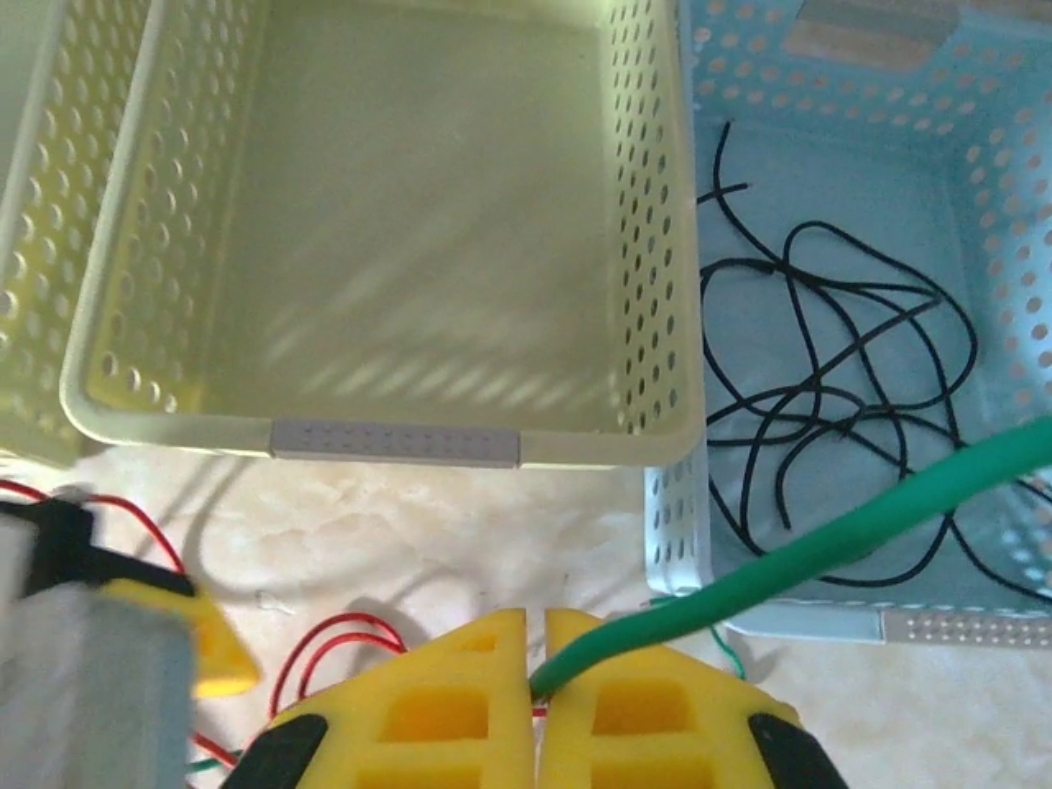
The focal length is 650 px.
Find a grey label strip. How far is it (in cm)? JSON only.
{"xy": [298, 439], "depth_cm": 20.3}
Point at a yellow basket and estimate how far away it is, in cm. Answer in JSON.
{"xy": [68, 50], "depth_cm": 23.7}
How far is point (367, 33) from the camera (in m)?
0.35
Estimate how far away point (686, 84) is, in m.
0.27
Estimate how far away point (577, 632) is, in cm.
8.1
